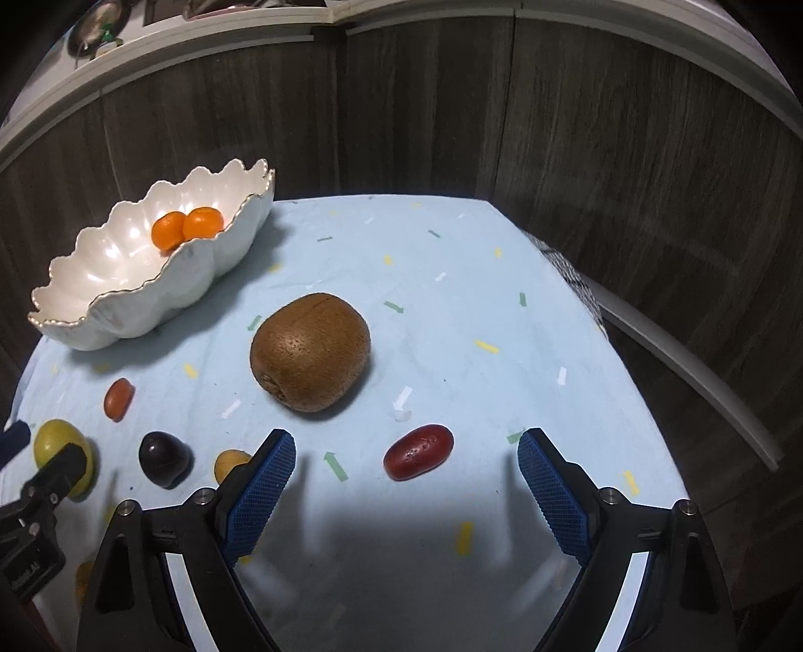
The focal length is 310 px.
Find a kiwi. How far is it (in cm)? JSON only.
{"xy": [310, 349], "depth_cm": 12.6}
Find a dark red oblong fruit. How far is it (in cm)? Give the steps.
Location: (425, 447)
Edge pixels: (386, 471), (450, 432)
Size in the image = √((450 − 386)² + (471 − 432)²) = 75 px
Real size ≈ 3.3 cm
Distance = focal length × real size / size in the image = 310 × 3.3 / 75 = 13.6 cm
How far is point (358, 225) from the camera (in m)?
0.29
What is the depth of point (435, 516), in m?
0.12
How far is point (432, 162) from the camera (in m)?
0.41
